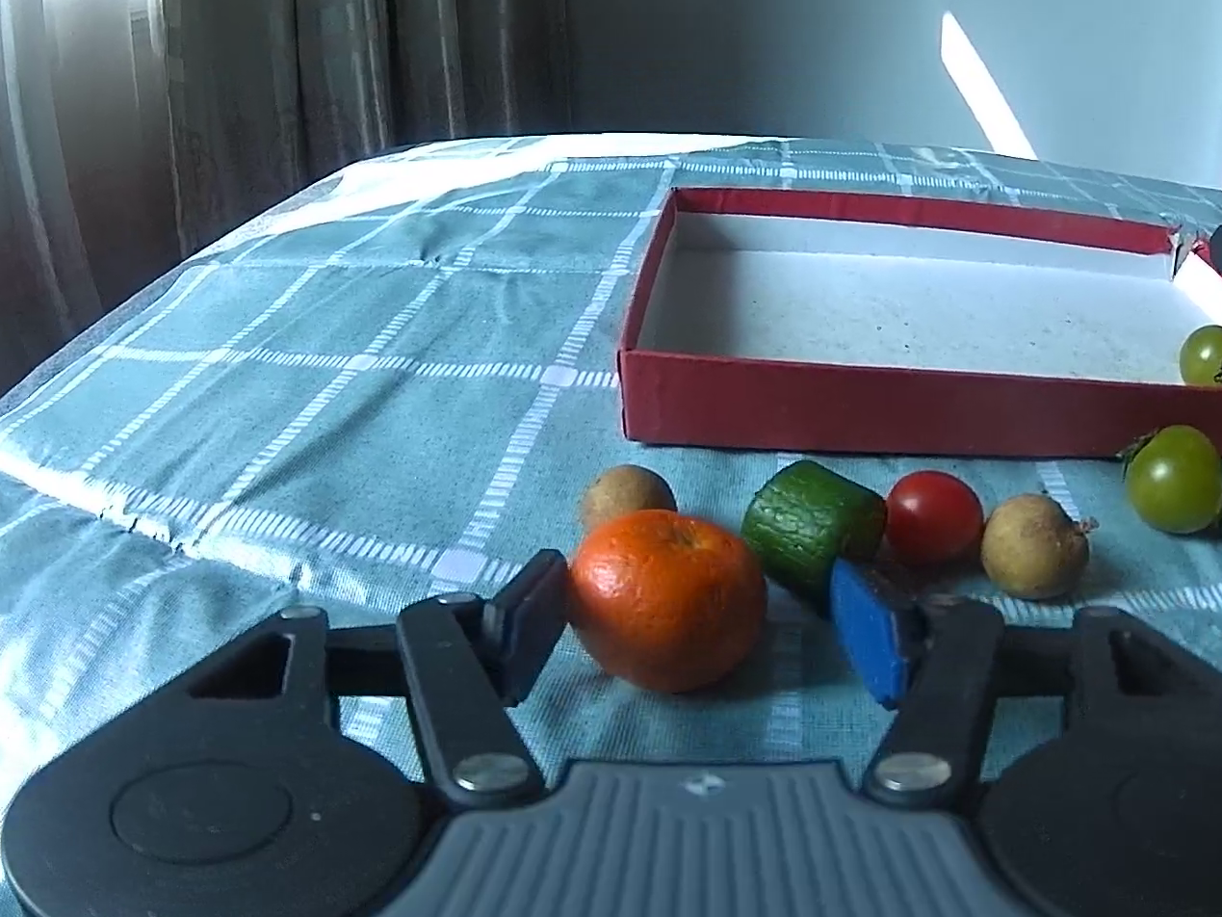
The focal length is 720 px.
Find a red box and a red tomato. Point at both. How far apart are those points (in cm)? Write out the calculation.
Red box: pixel (916, 419), depth ≈ 21.8 cm
Red tomato: pixel (932, 517), depth ≈ 18.1 cm
Offset in the image plane ≈ 2.5 cm
Depth offset = 21.8 − 18.1 = 3.7 cm
Straight-line distance = √(offset in the image plane² + depth offset²) = √(2.5² + 3.7²) = 4.5 cm
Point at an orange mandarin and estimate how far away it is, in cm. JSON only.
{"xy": [666, 595], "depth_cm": 13.1}
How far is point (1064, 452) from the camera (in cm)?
22.2
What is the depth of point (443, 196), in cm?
49.6
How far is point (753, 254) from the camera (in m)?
0.37
